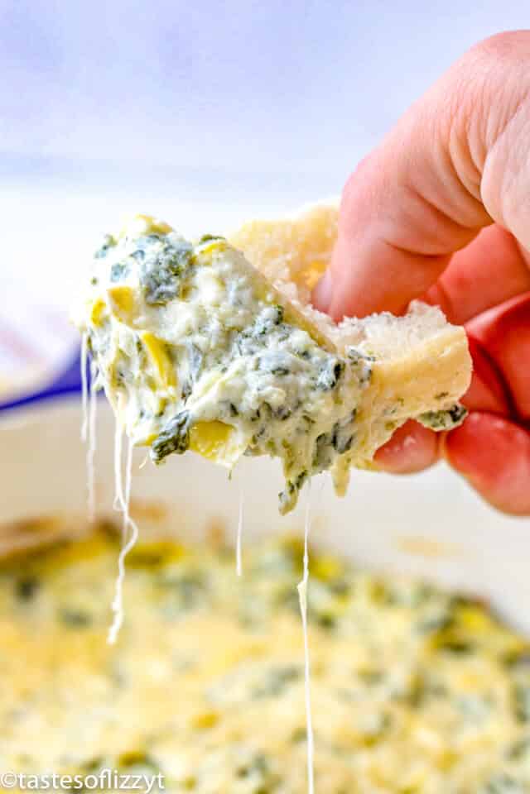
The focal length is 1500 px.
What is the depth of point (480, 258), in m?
0.320
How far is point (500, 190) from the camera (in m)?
0.233
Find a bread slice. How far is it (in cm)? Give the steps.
Location: (384, 337)
Opposite edges: (270, 221), (444, 427)
Size in the image = sqrt((444 - 270)^2 + (427 - 221)^2) = 270 px
Actual size ≈ 4.5 cm
Depth = focal length * actual size / size in the image = 1500 * 4.5 / 270 = 25.0 cm
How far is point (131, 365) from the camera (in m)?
0.234
